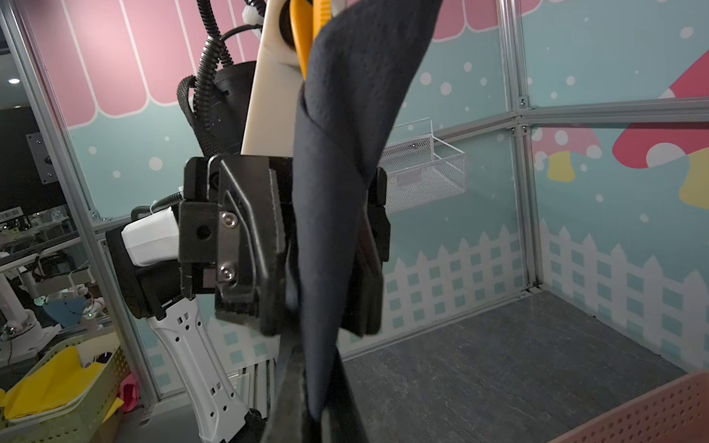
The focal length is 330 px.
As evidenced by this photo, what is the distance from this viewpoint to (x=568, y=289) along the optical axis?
890 mm

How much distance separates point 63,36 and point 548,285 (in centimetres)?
124.7

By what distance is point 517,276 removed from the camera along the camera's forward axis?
97.9 centimetres

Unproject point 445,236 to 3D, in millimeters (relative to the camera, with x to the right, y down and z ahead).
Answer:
(228, 30, 888)

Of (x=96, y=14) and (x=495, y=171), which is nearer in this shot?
(x=96, y=14)

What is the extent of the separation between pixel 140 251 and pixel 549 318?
0.83 m

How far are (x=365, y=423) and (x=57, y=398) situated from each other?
67.9cm

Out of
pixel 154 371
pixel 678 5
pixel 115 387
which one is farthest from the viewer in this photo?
pixel 154 371

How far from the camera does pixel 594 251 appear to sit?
788 mm

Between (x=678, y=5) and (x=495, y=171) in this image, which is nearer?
(x=678, y=5)

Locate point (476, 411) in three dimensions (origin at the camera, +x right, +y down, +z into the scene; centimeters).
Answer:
(20.6, 30.6, 63.9)

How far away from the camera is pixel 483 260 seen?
937mm

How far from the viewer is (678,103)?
0.54 meters

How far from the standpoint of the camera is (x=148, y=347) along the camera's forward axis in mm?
731

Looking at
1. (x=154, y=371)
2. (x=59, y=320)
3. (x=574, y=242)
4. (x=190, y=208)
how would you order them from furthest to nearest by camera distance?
(x=59, y=320) > (x=574, y=242) > (x=154, y=371) > (x=190, y=208)

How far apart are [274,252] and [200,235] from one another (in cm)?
7.5

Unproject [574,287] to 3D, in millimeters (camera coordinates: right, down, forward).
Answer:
(518, 139, 871)

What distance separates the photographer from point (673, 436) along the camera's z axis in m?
0.54

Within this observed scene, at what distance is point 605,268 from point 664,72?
15.03 inches

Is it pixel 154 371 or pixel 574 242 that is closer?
pixel 154 371

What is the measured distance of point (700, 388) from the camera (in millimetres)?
537

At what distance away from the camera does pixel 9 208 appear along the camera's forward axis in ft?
2.11

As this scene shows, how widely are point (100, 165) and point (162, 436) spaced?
1.788 ft
